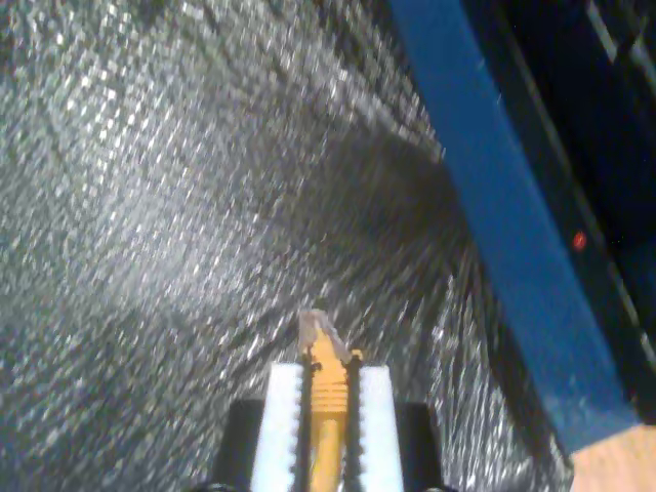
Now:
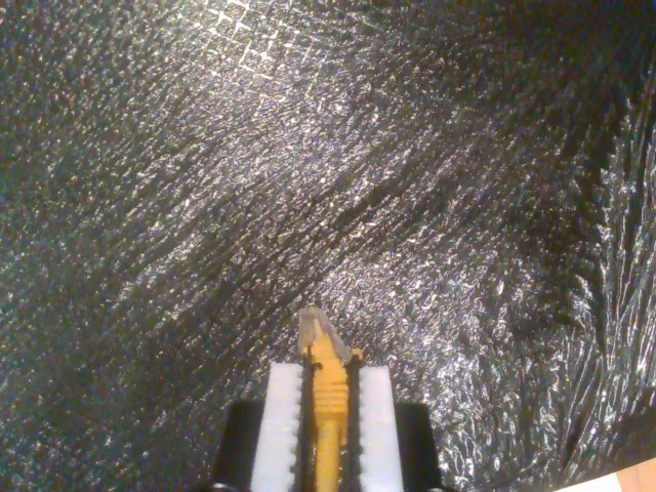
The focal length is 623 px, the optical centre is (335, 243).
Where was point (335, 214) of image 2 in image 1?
[232, 369]
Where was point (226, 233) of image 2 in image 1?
[140, 387]
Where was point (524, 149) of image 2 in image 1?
[376, 315]
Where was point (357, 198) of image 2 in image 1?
[249, 355]
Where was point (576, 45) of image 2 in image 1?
[411, 238]
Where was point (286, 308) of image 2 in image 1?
[189, 449]
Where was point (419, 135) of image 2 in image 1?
[298, 305]
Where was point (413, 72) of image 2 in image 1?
[293, 257]
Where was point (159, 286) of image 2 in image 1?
[81, 434]
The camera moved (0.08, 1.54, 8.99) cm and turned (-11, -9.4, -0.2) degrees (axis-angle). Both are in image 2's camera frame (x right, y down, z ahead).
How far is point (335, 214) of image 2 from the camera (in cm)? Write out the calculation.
In image 1: (232, 369)
Lens distortion: small
With the camera's turn undone = (232, 369) rotated by (11, 9.4, 0.2) degrees = (336, 246)
Parallax in y = 246 - 214 = 32 px
Pixels from centre = 246 - 243 = 3 px
Depth = (focal length * move down - pixels from centre * move ahead) / parallax = (623 * 1.54 - 3 * 8.99) / 32 = (959.42 - 26.97) / 32 = 932.45 / 32 = 29.1 cm
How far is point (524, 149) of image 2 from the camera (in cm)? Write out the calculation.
In image 1: (376, 315)
Lens distortion: small
With the camera's turn undone = (376, 315) rotated by (11, 9.4, 0.2) degrees = (481, 195)
Parallax in y = 195 - 149 = 46 px
Pixels from centre = 195 - 243 = -48 px
Depth = (focal length * move down - pixels from centre * move ahead) / parallax = (623 * 1.54 - (-48) * 8.99) / 46 = (959.42 - (-431.52)) / 46 = 1390.94 / 46 = 30.2 cm
